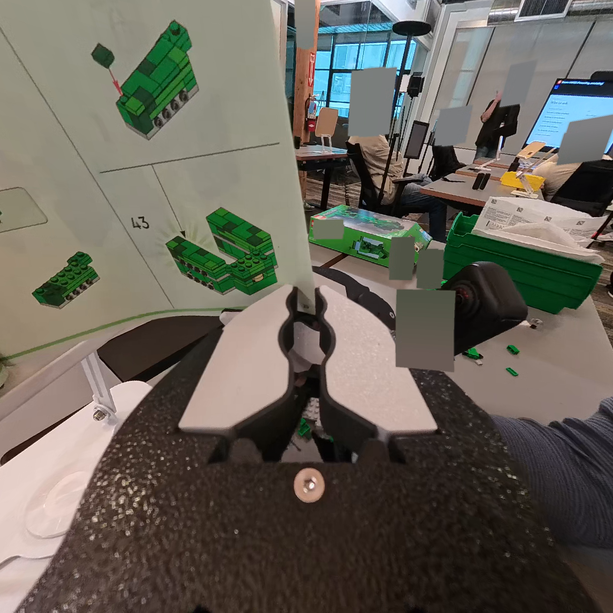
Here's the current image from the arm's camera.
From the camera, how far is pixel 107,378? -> The depth is 34.7 cm.
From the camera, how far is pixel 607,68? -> The depth is 436.5 cm.
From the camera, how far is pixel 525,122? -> The depth is 482.6 cm.
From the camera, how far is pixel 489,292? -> The depth is 14.8 cm.
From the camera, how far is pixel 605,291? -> The depth is 233.9 cm.
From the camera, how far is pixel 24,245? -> The depth is 13.1 cm.
